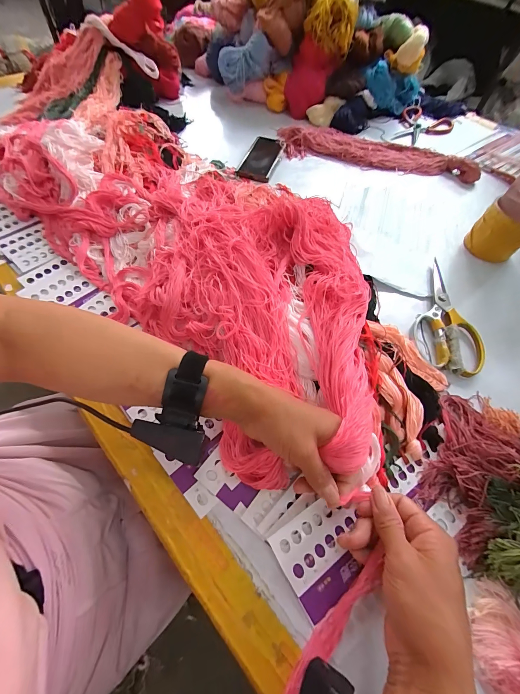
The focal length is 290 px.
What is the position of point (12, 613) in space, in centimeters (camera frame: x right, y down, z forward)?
(-15.3, 16.5, 18.0)

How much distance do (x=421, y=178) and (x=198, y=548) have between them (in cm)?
80.3

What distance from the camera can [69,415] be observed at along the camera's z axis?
0.407m

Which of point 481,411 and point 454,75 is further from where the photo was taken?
point 454,75

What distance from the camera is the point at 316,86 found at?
0.742m

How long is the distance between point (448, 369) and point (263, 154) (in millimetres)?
592

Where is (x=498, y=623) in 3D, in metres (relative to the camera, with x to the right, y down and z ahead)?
(0.214, 0.247, 0.261)

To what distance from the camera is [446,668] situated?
185 mm

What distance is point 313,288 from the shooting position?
38.7 cm

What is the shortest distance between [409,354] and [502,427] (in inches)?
5.12

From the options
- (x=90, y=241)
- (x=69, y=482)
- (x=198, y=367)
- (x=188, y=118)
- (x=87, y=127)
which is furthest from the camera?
(x=188, y=118)

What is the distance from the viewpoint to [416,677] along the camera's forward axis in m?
0.192

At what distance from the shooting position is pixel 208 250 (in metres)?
0.381

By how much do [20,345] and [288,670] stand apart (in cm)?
34.1

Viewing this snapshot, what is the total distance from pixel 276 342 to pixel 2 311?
25.1 centimetres

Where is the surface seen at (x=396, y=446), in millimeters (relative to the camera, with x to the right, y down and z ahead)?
(155, 113, 331)

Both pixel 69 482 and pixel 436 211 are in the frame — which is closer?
pixel 69 482

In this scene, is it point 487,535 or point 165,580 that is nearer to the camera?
point 487,535

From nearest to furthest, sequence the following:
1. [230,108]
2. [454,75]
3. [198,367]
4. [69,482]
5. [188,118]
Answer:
[198,367]
[69,482]
[188,118]
[230,108]
[454,75]

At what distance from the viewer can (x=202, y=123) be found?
0.736 meters

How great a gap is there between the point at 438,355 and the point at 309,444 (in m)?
0.262

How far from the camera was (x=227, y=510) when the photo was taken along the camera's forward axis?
0.299 meters

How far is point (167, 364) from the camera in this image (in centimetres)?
25.6
